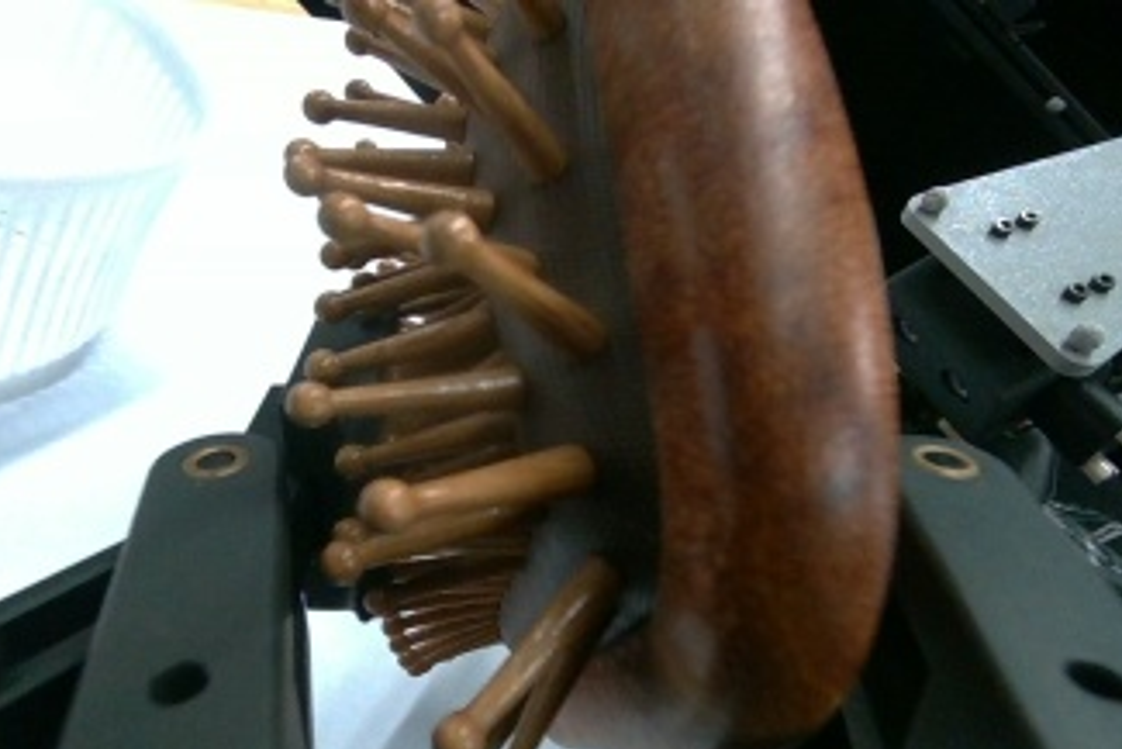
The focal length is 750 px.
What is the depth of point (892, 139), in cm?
123.0
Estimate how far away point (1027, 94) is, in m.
1.101
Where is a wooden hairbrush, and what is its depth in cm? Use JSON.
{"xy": [626, 516], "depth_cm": 7.1}
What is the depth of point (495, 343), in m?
0.089
